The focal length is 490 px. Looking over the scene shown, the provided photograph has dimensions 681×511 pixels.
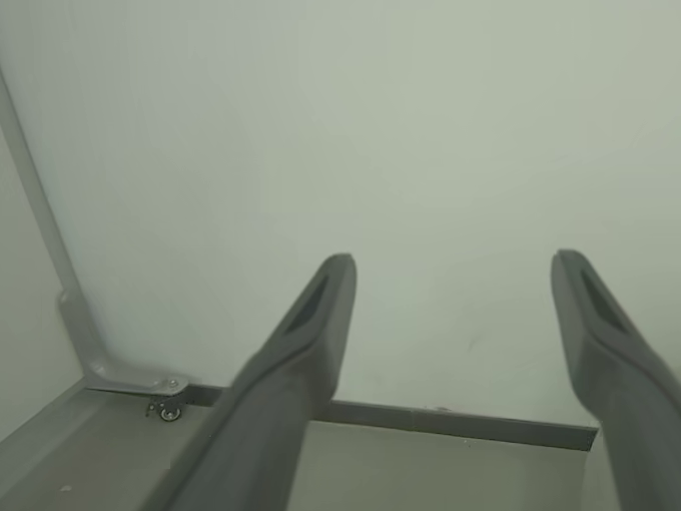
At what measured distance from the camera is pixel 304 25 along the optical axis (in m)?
0.66

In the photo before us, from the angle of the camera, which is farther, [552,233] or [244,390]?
[552,233]

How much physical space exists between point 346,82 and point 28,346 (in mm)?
731

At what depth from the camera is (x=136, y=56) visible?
2.568 feet

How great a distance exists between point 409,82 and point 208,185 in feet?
1.19

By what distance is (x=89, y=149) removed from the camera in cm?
89.1

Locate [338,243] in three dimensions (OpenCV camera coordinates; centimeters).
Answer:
(0.0, -1.7, 74.0)

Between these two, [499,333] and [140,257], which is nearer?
[499,333]

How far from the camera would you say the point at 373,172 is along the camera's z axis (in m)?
0.70

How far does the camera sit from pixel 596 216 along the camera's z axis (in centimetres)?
59.0

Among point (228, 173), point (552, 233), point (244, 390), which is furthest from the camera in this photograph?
point (228, 173)

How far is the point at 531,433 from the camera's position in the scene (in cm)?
76.2

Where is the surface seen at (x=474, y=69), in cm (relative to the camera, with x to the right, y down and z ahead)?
(16.0, -22.3, 58.6)

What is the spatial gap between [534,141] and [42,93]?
0.77 metres

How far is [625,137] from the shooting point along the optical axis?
541mm

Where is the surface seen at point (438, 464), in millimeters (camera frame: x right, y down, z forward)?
(159, 345, 777)

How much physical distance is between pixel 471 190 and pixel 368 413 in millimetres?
459

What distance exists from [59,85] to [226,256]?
0.36 meters

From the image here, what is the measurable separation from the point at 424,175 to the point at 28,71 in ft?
2.17

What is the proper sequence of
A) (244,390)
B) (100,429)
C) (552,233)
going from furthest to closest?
1. (100,429)
2. (552,233)
3. (244,390)

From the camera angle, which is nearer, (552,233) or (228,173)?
(552,233)

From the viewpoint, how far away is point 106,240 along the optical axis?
0.96 metres

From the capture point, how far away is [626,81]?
1.704 ft
